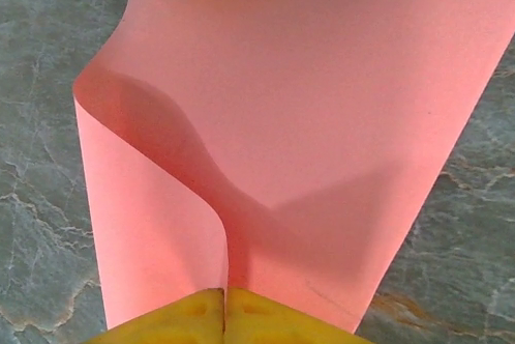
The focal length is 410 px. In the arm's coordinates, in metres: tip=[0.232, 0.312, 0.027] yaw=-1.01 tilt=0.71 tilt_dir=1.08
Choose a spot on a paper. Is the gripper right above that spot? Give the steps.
Paper: at (271, 127)
Where the gripper would land: (245, 299)
Offset right in the image ~ 0.011 m
Offset up in the image ~ 0.042 m
Image right, in the arm's axes = (cos(yaw), sin(yaw)) = (cos(-1.01), sin(-1.01)) = (0.532, -0.847)
Image up, in the arm's axes = (-sin(yaw), cos(yaw)) = (0.847, 0.532)
Move = offset right * image right + offset up * image up = 0.011 * (0.532, -0.847) + 0.042 * (0.847, 0.532) = (0.041, 0.013) m
Goal = tip + move = (0.232, 0.312) + (0.041, 0.013) = (0.273, 0.325) m
Distance to move = sqrt(0.041**2 + 0.013**2) = 0.043 m
Lined up (within 0.02 m)? 0.043 >= 0.02, so no
